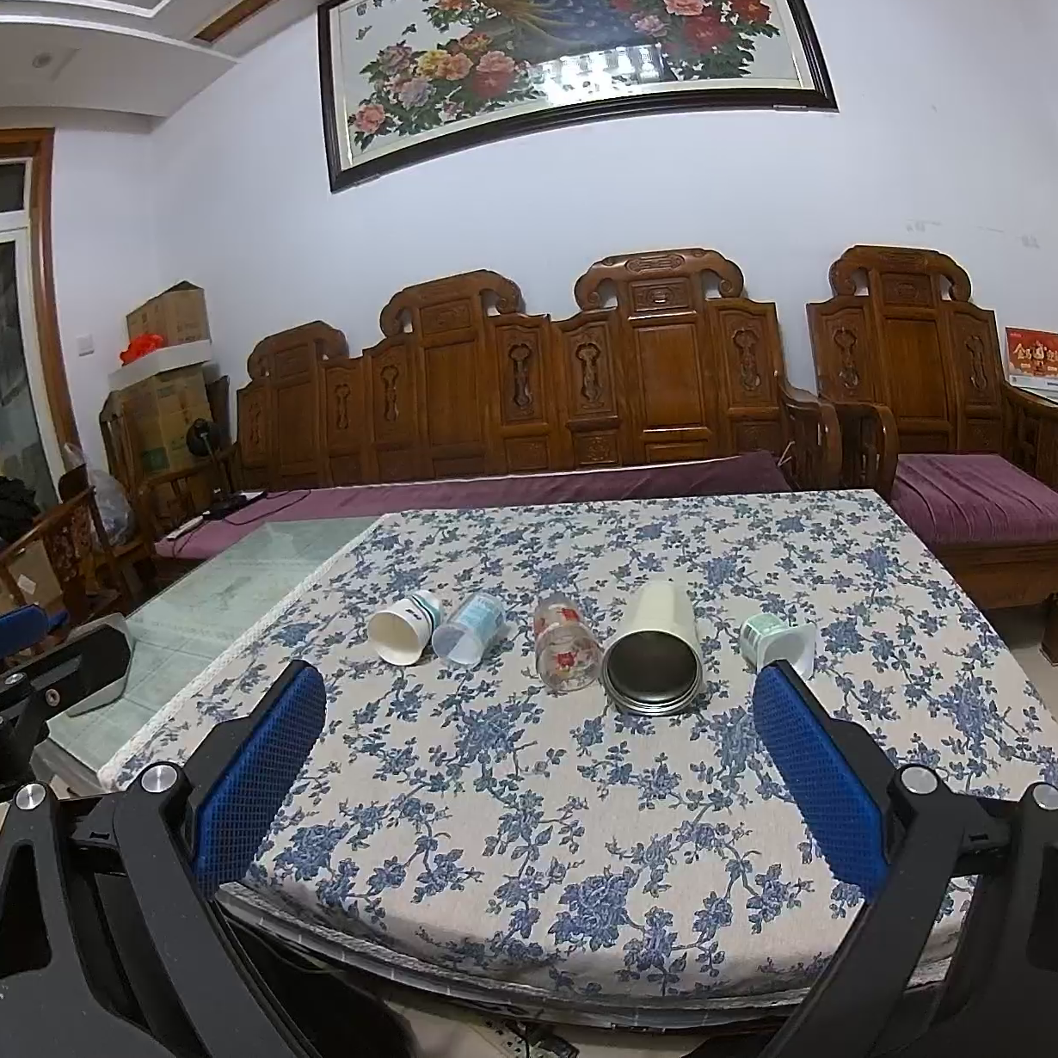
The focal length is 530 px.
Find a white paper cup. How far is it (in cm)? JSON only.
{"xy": [401, 629], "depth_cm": 57.3}
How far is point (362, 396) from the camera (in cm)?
182.4
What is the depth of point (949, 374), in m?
1.238
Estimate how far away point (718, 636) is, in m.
0.549
